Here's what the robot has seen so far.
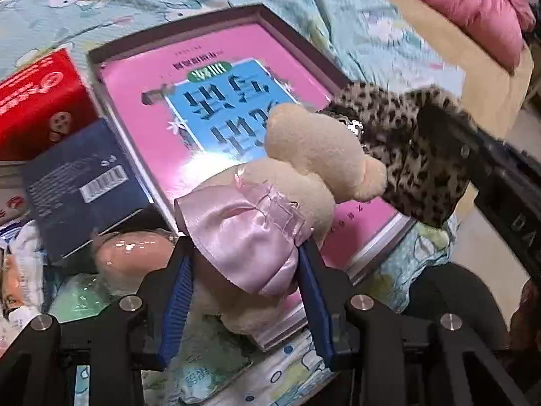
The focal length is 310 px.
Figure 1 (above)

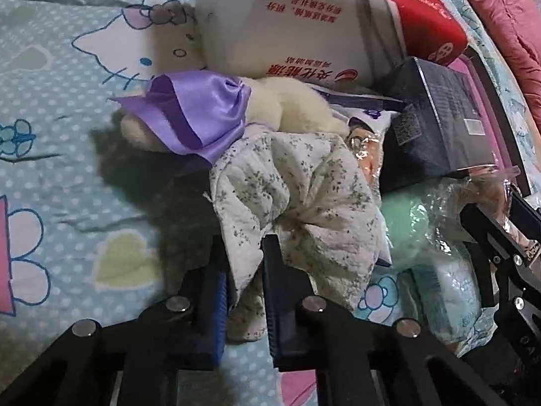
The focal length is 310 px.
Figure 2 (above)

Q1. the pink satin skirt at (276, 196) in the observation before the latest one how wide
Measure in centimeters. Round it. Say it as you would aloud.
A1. Five centimetres.

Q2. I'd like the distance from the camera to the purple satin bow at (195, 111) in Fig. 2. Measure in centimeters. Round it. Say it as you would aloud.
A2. Eleven centimetres.

